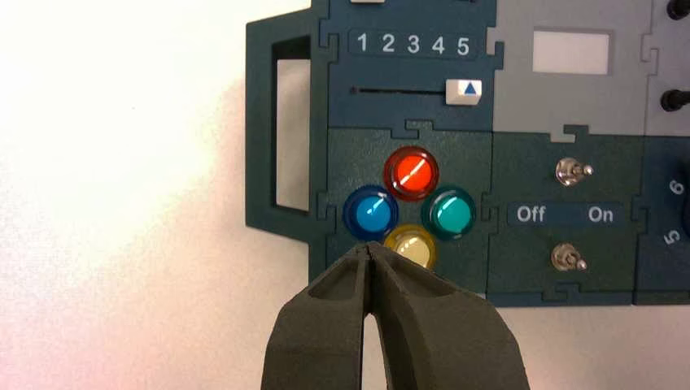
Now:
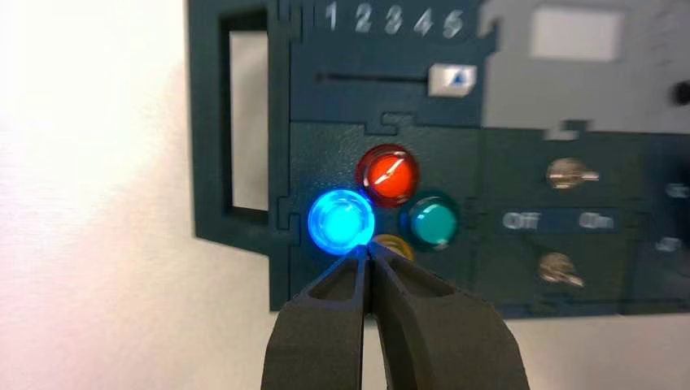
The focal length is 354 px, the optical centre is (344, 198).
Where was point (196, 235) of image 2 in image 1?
[247, 224]
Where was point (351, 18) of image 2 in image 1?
[379, 44]
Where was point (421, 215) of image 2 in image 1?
[441, 208]
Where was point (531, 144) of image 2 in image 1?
[537, 146]
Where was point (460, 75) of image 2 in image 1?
[471, 87]
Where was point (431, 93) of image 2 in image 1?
[447, 102]
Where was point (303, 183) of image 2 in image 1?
[338, 179]
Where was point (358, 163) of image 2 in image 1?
[385, 163]
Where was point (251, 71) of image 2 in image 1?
[294, 92]
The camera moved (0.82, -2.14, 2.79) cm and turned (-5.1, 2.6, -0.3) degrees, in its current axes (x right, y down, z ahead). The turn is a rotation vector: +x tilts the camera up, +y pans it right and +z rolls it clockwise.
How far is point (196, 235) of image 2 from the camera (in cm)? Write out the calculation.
In image 1: (247, 224)
Lens distortion: small
Without the rotation = (247, 224) rotated by (5.1, -2.6, 0.3) degrees = (230, 192)
Shift in y = 192 − 235 = -43 px
Pixels from centre = 192 − 198 = -6 px
Depth = (focal length × move down − pixels from centre × move ahead) ÷ shift = (354 × (-2.14) − (-6) × 2.79) ÷ (-43) = (-757.56 − (-16.74)) ÷ (-43) = -740.82 ÷ (-43) = 17.2 cm
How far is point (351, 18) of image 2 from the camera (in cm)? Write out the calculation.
In image 1: (379, 44)
Lens distortion: small
Without the rotation = (379, 44) rotated by (5.1, -2.6, 0.3) degrees = (365, 6)
Shift in x = 365 − 351 = 14 px
Pixels from centre = 365 − 344 = 21 px
Depth = (focal length × move right − pixels from centre × move ahead) ÷ shift = (354 × 0.82 − 21 × 2.79) ÷ 14 = (290.28 − 58.59) ÷ 14 = 231.69 ÷ 14 = 16.5 cm
